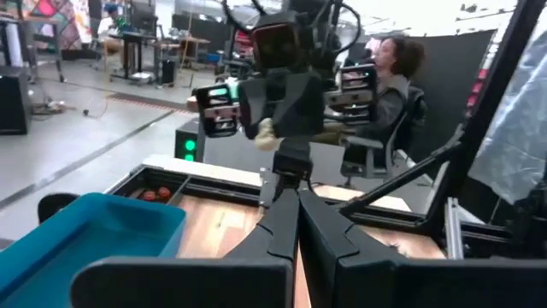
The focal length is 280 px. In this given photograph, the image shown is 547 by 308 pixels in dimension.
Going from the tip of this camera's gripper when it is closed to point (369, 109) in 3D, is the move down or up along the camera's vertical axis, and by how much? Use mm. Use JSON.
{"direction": "up", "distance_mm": 65}

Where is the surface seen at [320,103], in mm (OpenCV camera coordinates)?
(42, -49, 260)

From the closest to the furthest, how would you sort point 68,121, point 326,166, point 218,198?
1. point 218,198
2. point 326,166
3. point 68,121

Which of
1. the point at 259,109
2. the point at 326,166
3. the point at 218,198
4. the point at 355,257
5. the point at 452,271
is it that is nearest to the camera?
the point at 452,271

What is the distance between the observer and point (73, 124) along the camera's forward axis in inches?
126.21

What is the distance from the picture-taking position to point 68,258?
426 millimetres

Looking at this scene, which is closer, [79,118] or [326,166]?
[326,166]

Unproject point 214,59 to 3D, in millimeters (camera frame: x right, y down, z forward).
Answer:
(-1158, -1857, 5308)

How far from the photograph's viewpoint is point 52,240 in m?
0.417

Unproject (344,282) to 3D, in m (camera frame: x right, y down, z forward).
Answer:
(0.014, 0.026, 0.057)

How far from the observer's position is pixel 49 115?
330.3 cm

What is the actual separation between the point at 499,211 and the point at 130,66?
236.98 inches

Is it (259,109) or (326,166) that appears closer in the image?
(259,109)

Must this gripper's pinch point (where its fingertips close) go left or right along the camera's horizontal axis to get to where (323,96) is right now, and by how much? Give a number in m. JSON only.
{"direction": "right", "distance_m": 0.036}

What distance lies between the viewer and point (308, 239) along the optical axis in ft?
0.272

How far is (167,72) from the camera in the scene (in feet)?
17.646

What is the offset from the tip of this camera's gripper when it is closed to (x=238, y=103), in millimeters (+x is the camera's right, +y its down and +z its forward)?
(-50, -75, 190)

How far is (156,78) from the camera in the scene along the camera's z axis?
5.291m

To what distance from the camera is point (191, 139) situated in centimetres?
210.7

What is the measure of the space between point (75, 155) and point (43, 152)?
0.880 feet

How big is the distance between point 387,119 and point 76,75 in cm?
563.9

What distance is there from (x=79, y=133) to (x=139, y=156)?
0.867 meters

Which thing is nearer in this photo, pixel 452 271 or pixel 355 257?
pixel 452 271

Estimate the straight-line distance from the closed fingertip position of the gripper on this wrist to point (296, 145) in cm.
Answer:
50.9

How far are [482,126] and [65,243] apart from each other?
80.0cm

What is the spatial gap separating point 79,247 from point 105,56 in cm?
608.0

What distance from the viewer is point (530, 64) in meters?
2.034
